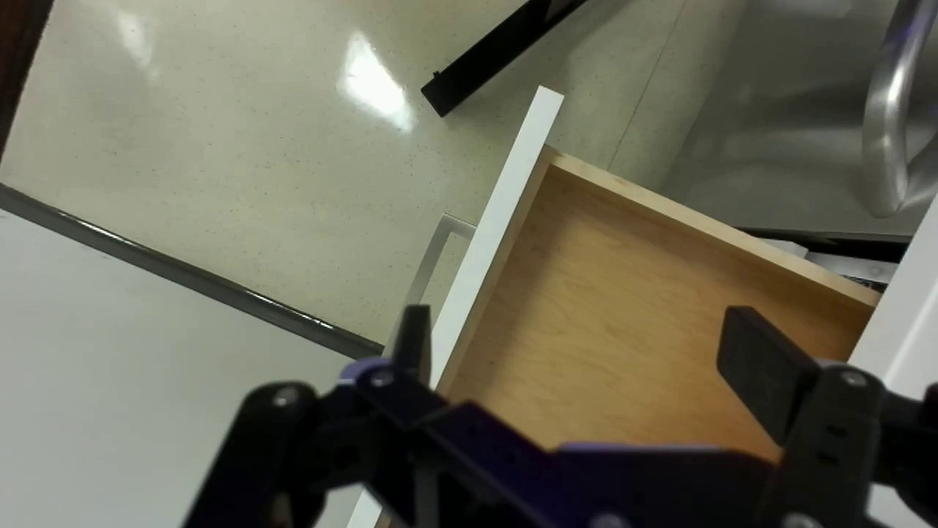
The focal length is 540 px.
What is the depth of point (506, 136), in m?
1.23
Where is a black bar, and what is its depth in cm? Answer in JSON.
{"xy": [483, 66], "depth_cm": 110.5}
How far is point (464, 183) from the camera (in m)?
1.24
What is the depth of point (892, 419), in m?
0.11
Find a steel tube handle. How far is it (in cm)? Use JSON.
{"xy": [890, 125], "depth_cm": 41.7}
